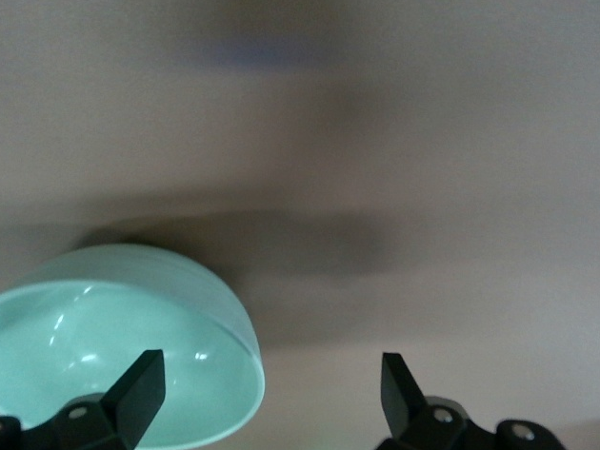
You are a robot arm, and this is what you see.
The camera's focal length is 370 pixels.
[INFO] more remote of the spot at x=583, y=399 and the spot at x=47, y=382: spot at x=583, y=399
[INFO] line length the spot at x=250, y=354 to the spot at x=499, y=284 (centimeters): 16
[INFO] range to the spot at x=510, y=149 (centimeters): 17
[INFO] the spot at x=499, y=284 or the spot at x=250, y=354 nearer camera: spot at x=250, y=354
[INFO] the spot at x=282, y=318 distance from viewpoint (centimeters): 23
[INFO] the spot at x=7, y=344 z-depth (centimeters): 18
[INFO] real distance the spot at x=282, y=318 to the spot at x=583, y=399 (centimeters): 27
